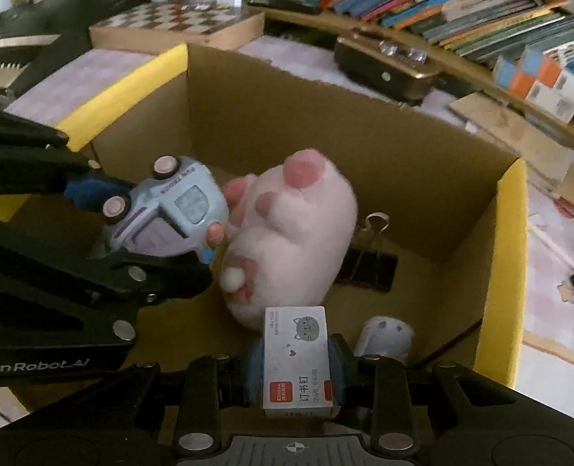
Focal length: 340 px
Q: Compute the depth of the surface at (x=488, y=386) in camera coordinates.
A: I'd estimate 6.8 cm.
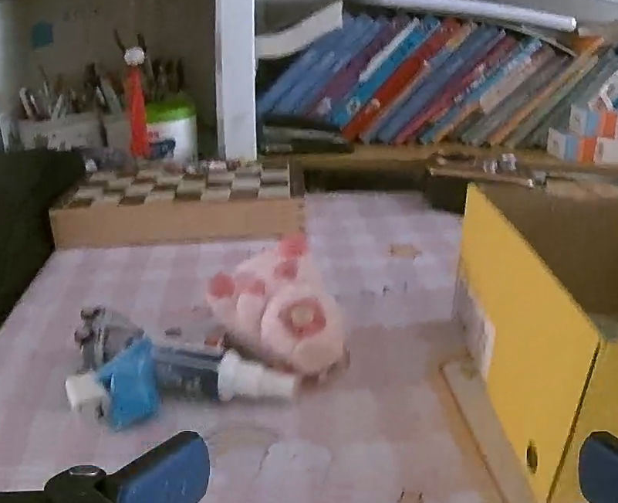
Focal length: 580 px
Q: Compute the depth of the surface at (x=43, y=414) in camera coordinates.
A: I'd estimate 36.3 cm.
